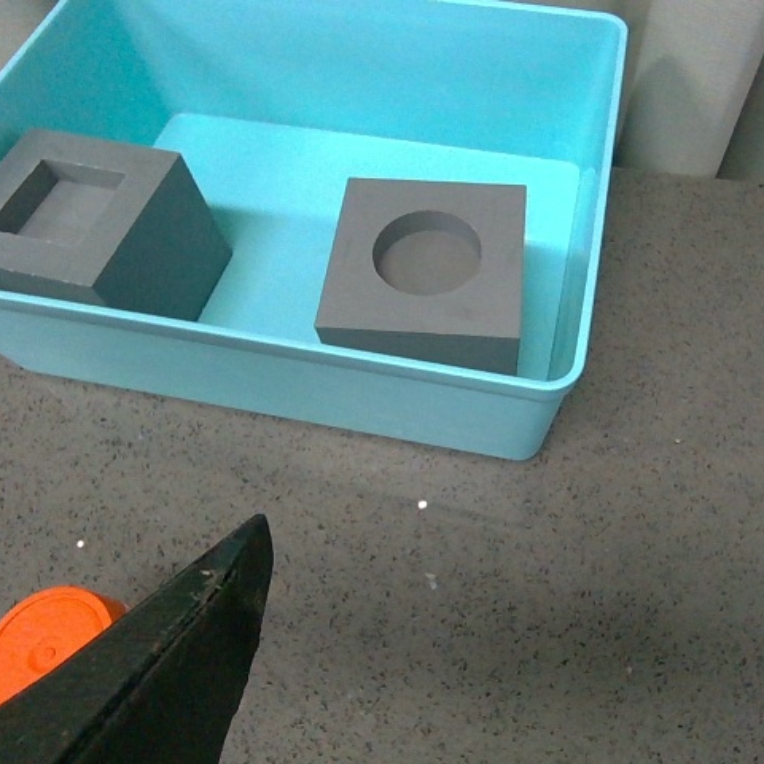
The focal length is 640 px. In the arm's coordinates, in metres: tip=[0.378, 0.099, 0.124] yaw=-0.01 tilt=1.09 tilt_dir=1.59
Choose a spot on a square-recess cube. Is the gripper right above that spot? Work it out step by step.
Square-recess cube: at (93, 222)
Spot straight below the gripper: (502, 695)
Gap right in the image ≈ -0.207 m
Gap up in the image ≈ 0.206 m
Image right, in the arm's axes = (cos(yaw), sin(yaw)) = (cos(-0.01), sin(-0.01)) = (1.000, -0.010)
Image up, in the arm's axes = (-sin(yaw), cos(yaw)) = (0.010, 1.000)
Move = gap right × image right + gap up × image up = -0.207 × (1.000, -0.010) + 0.206 × (0.010, 1.000) = (-0.205, 0.208) m
New position = tip + move = (0.378, 0.099) + (-0.205, 0.208) = (0.173, 0.307) m
Distance to move = √((-0.205)² + 0.208²) = 0.292 m
Lined up (within 0.02 m)? 0.292 ≥ 0.02, so no
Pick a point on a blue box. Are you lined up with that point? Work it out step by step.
Blue box: at (284, 102)
Spot straight below the gripper: (502, 695)
Gap right in the image ≈ -0.145 m
Gap up in the image ≈ 0.360 m
Image right, in the arm's axes = (cos(yaw), sin(yaw)) = (cos(-0.01), sin(-0.01)) = (1.000, -0.010)
Image up, in the arm's axes = (-sin(yaw), cos(yaw)) = (0.010, 1.000)
Move = gap right × image right + gap up × image up = -0.145 × (1.000, -0.010) + 0.360 × (0.010, 1.000) = (-0.141, 0.361) m
New position = tip + move = (0.378, 0.099) + (-0.141, 0.361) = (0.237, 0.460) m
Distance to move = √((-0.141)² + 0.361²) = 0.388 m
Lined up (within 0.02 m)? 0.388 ≥ 0.02, so no
